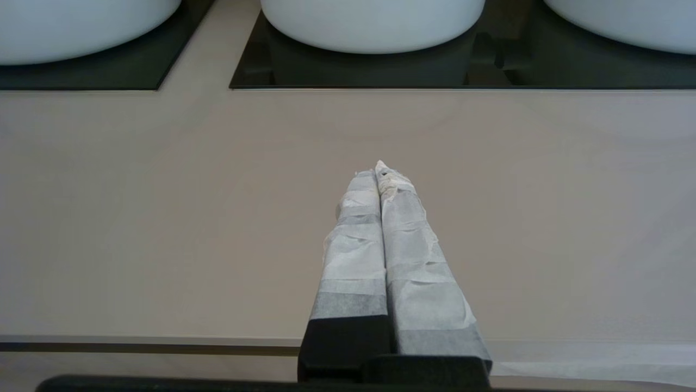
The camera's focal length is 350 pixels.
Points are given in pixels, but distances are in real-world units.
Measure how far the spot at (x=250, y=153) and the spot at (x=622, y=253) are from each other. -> around 30.8 centimeters
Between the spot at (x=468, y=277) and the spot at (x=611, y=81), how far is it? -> around 30.0 centimeters
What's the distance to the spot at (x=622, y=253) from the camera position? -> around 25.0 centimeters
